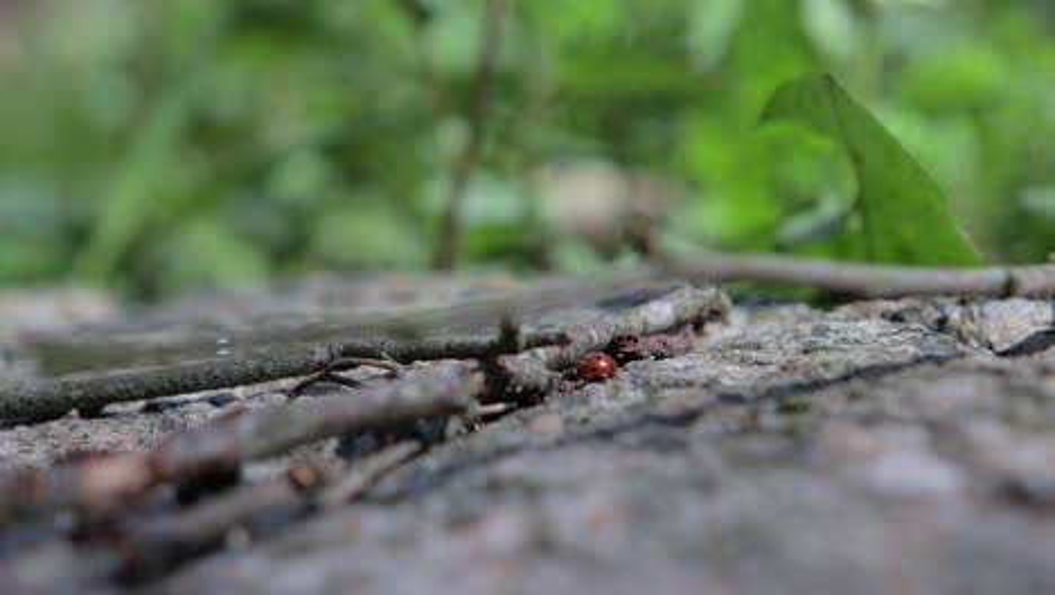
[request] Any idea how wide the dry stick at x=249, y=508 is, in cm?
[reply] 0.5 cm
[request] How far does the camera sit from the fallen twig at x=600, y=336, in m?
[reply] 0.302 m
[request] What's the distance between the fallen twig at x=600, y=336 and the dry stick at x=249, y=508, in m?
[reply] 0.082 m
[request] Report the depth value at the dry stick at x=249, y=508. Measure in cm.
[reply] 23.8 cm
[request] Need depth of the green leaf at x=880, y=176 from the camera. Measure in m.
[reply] 0.334 m
